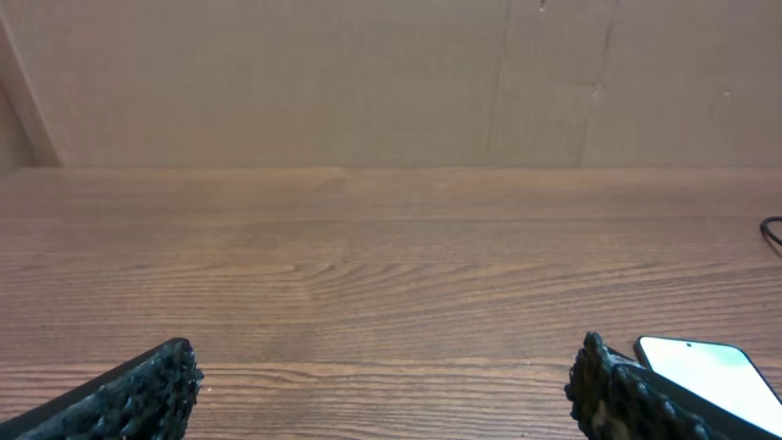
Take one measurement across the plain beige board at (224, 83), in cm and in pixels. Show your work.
True size ≈ 66.6 cm
Edge pixels: (28, 83), (495, 83)
Size in the image = 495 − 28 = 467 px
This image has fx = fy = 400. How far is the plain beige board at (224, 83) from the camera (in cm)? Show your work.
Depth = focal length × true size ÷ size in the image = 400 × 66.6 ÷ 467 = 57.0 cm
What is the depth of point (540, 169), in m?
0.610
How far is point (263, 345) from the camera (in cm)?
31.3
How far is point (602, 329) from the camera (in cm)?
32.6
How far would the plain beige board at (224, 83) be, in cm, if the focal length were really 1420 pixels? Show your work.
Depth = focal length × true size ÷ size in the image = 1420 × 66.6 ÷ 467 = 202.5 cm
